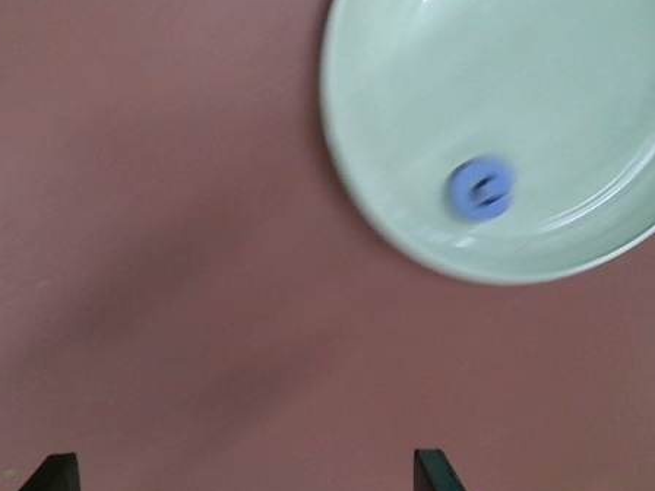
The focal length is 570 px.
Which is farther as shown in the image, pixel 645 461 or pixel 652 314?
pixel 645 461

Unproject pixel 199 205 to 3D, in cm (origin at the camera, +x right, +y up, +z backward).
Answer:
(-6.4, 2.0, -27.8)

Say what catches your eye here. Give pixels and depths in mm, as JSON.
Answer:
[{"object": "mint green plate", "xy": [633, 35], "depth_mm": 278}]

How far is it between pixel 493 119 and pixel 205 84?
13.9cm

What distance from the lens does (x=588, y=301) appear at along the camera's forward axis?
32.5cm

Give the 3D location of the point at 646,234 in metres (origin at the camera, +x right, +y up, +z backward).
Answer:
(0.155, 0.005, -0.287)

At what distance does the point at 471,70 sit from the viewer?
0.273m

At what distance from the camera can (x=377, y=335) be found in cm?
31.4

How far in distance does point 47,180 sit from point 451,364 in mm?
236

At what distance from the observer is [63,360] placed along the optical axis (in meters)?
0.294

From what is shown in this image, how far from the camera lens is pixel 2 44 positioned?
0.244 metres

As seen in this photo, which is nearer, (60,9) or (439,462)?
(439,462)

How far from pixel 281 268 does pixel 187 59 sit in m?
0.112

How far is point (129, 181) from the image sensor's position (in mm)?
270

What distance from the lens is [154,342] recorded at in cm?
29.8

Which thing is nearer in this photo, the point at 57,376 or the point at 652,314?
the point at 57,376

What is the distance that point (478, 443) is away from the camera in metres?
0.345

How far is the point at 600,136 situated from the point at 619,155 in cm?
1.4
